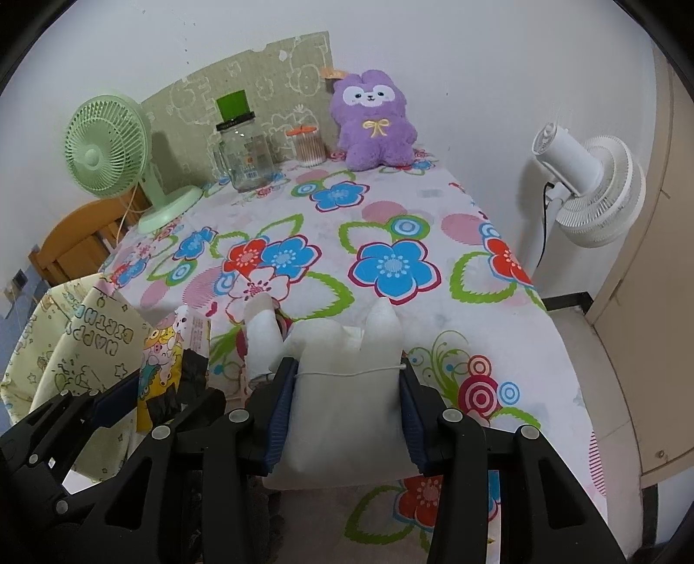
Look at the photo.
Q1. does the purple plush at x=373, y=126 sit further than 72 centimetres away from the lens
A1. no

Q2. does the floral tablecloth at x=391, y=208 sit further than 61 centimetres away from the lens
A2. no

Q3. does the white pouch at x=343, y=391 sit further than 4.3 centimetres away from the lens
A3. yes

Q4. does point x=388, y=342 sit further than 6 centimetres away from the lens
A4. yes

